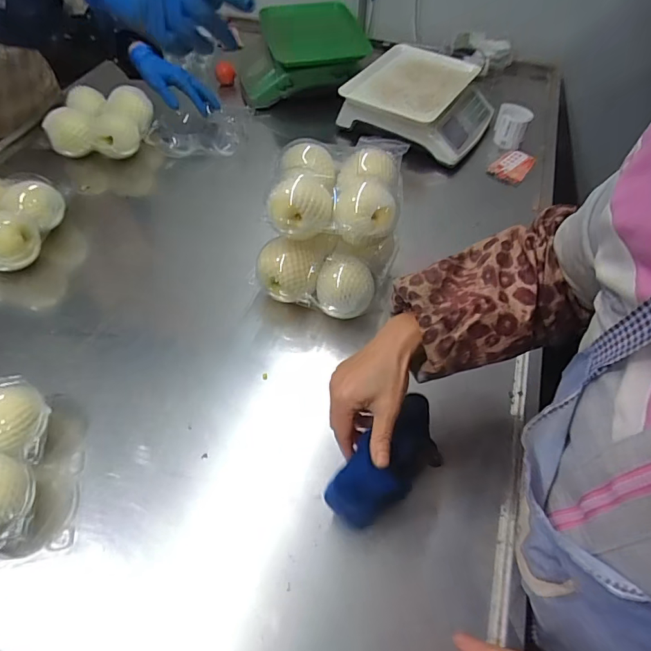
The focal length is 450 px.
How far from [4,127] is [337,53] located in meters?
0.844

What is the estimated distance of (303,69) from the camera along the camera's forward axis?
95.8 centimetres

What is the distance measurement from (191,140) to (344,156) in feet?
1.266

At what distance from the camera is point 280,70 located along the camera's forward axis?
0.939 m

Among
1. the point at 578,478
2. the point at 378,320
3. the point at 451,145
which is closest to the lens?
the point at 578,478

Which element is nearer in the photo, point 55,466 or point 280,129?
point 55,466

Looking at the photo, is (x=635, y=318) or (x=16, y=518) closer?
(x=635, y=318)

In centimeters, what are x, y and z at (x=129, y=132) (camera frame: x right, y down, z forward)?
(-38.1, -37.5, 87.3)

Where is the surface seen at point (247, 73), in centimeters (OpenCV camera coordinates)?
(-17.8, -57.2, 102.0)

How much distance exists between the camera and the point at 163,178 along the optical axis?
93.3 centimetres

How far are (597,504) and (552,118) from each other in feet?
3.326

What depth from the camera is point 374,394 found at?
0.422 metres

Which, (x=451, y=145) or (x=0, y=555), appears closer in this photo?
(x=0, y=555)

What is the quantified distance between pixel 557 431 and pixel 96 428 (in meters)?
0.515

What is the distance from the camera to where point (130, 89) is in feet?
2.917

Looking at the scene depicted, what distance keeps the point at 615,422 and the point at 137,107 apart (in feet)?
3.303

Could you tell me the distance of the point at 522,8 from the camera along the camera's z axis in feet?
3.922

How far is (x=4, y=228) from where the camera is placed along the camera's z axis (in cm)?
66.4

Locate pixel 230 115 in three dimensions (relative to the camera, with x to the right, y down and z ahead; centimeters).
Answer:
(-20.1, -44.5, 95.1)

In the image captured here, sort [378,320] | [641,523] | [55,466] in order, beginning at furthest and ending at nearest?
[378,320] → [55,466] → [641,523]

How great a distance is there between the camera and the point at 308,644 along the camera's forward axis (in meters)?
0.441

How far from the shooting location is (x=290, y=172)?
0.603 metres

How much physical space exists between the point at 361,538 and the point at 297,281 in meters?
0.340
